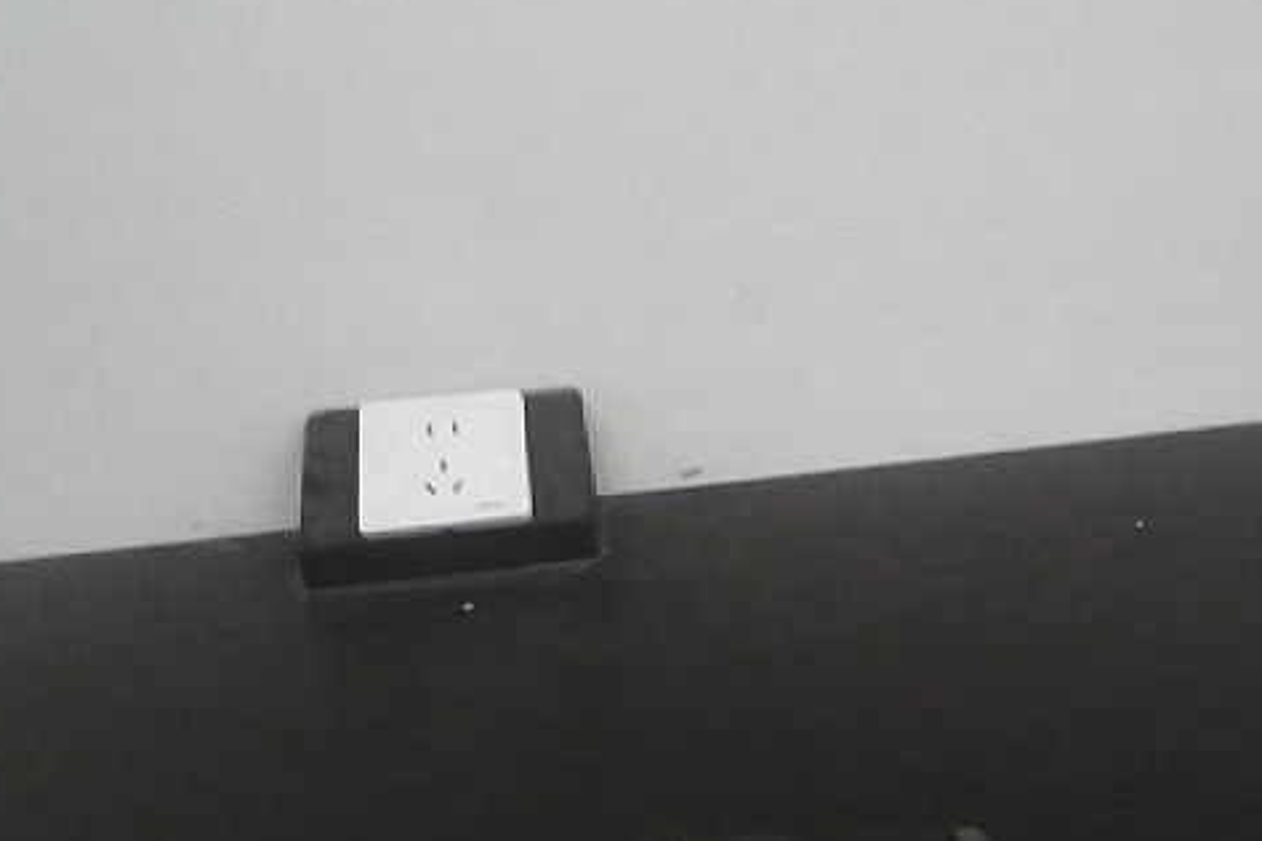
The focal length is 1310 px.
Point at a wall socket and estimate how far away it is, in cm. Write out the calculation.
Pixel: (445, 464)
Opposite edges: (360, 470), (525, 455)
Size in pixels = sqrt((525 - 360)**2 + (470 - 455)**2) = 166 px
Physical size ~ 8.4 cm
Depth = focal length * physical size / size in pixels = 1310 * 8.4 / 166 = 66.3 cm
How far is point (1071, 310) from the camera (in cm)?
76.7
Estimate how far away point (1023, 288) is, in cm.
75.7
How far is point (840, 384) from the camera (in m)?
0.765
